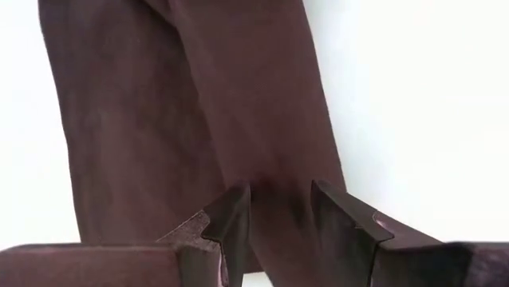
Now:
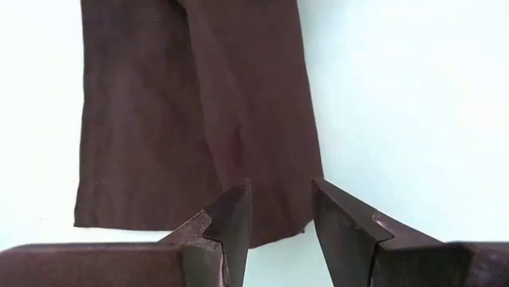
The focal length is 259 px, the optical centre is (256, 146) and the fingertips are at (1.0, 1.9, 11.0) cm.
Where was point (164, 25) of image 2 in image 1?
[150, 46]
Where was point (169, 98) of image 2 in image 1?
[169, 134]
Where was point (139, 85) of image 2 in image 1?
[131, 124]
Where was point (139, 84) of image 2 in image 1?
[130, 122]
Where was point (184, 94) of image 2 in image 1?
[186, 128]
